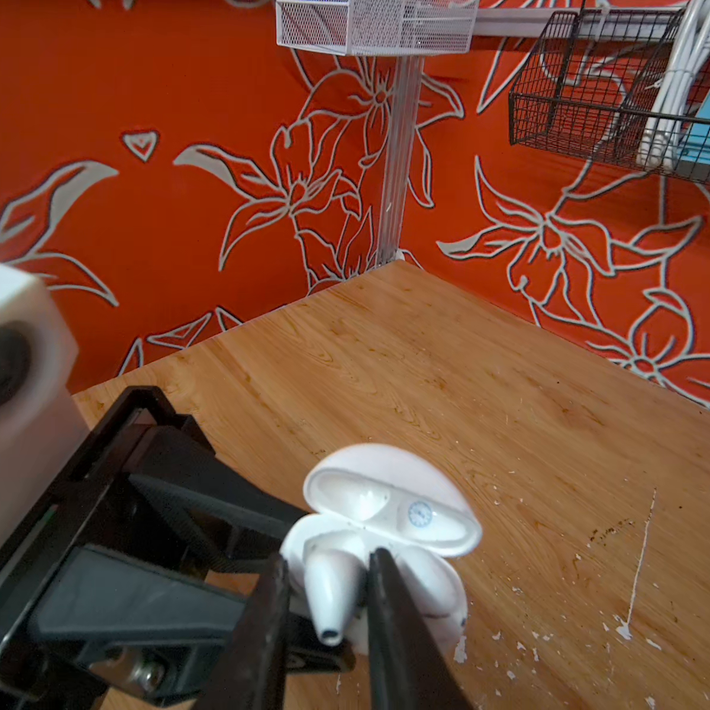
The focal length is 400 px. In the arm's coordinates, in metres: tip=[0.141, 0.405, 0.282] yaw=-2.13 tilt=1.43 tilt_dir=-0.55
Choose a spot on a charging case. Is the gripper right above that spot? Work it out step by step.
Charging case: at (383, 499)
Where the gripper would land: (324, 580)
Gap right in the image ≈ 0.016 m
Gap up in the image ≈ 0.017 m
Image right, in the arm's axes = (cos(yaw), sin(yaw)) = (cos(-2.13), sin(-2.13)) = (-0.531, -0.848)
Image up, in the arm's axes = (-sin(yaw), cos(yaw)) = (0.848, -0.531)
Move = gap right × image right + gap up × image up = 0.016 × (-0.531, -0.848) + 0.017 × (0.848, -0.531) = (0.006, -0.023) m
Goal = tip + move = (0.141, 0.405) + (0.006, -0.023) = (0.147, 0.382) m
Length of the move = √(0.006² + (-0.023)²) = 0.024 m
Lined up (within 0.02 m)? 0.024 ≥ 0.02, so no
